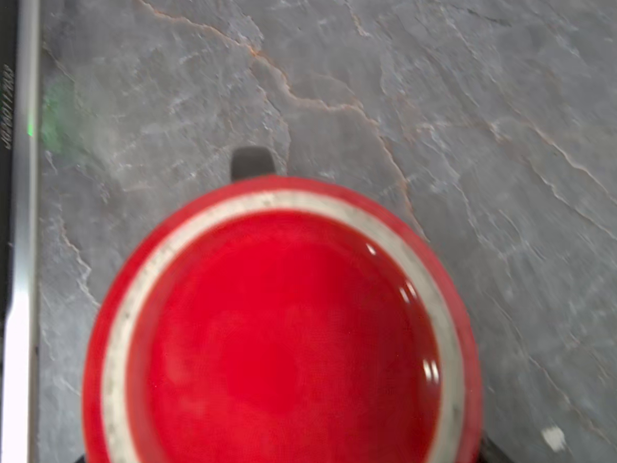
Question: If this image were rotated 180 degrees, on which side of the dark handle @ (252, 161) would the metal rail @ (13, 322) be, right or left?
Answer: right

Question: To bring the metal rail @ (13, 322) and the gripper together by moving only the metal rail @ (13, 322), which way should it go in the camera view: left or right?
Answer: right

